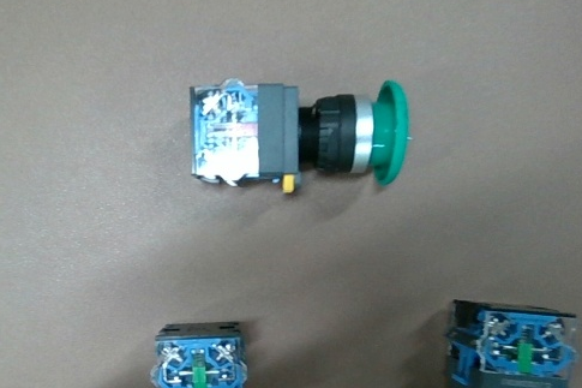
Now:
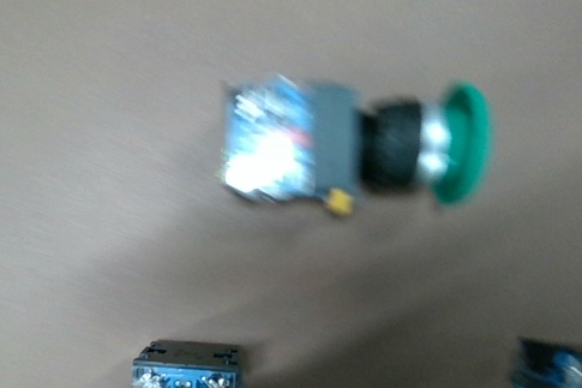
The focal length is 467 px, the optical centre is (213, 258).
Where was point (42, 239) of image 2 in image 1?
[42, 224]
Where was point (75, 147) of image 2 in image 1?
[68, 143]
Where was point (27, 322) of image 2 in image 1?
[30, 295]
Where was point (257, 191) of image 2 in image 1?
[218, 177]
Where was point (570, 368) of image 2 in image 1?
[489, 322]
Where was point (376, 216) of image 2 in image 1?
[327, 198]
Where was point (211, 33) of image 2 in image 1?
[182, 43]
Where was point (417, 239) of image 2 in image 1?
[363, 217]
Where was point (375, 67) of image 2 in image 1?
[323, 69]
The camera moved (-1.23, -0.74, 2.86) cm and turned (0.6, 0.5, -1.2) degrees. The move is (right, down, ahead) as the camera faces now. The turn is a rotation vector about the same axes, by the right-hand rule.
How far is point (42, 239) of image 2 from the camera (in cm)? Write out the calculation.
In image 1: (42, 224)
Lens distortion: small
Corrected for the turn = (42, 224) rotated by (-0.6, -0.5, 1.2) degrees = (38, 225)
Parallax in y = 225 - 239 = -14 px
Pixels from centre = 225 - 258 = -33 px
Depth = (focal length * move down - pixels from centre * move ahead) / parallax = (467 * (-0.74) - (-33) * 2.86) / (-14) = (-345.58 - (-94.38)) / (-14) = -251.2 / (-14) = 17.9 cm
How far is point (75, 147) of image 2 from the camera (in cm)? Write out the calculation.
In image 1: (68, 143)
Lens distortion: small
Corrected for the turn = (68, 143) rotated by (-0.6, -0.5, 1.2) degrees = (66, 145)
Parallax in x = 66 - 75 = -9 px, too small to triangulate
Depth ~ 17.3 cm
